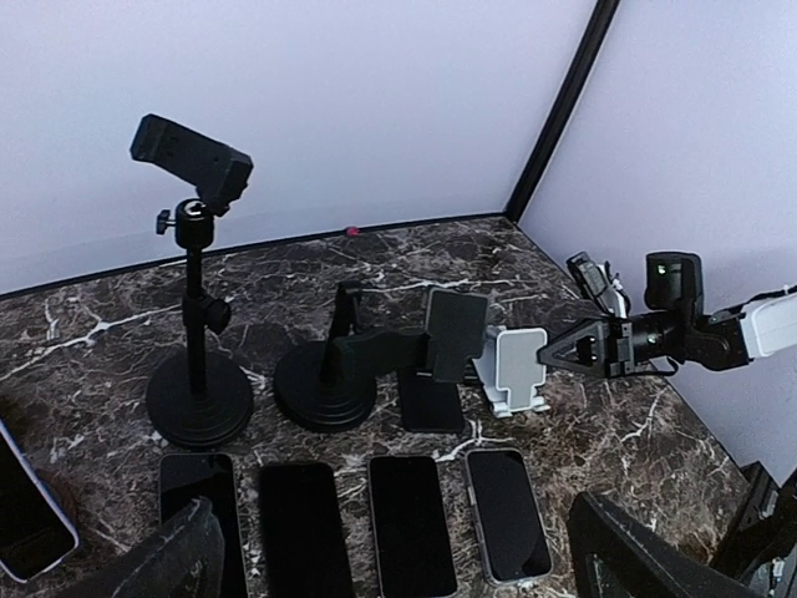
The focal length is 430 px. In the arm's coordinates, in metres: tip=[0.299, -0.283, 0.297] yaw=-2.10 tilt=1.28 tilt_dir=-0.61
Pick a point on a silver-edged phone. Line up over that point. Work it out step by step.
Silver-edged phone: pixel (503, 511)
Where the gripper would land: below the picture
Gap right in the picture ~ 0.190 m
Gap up in the picture ~ 0.116 m
Picture right, in the arm's axes = (cos(yaw), sin(yaw)) = (cos(-2.10), sin(-2.10)) = (-0.505, -0.863)
Picture up, in the arm's axes = (-sin(yaw), cos(yaw)) = (0.863, -0.505)
Move = gap right * picture right + gap up * picture up = 0.190 * (-0.505, -0.863) + 0.116 * (0.863, -0.505) = (0.004, -0.223) m
Target = tip + move = (0.299, -0.283) + (0.004, -0.223) = (0.303, -0.506) m
Length of the move = sqrt(0.004**2 + (-0.223)**2) = 0.223 m
Lined up before moving (within 0.02 m)? 0.223 >= 0.02, so no
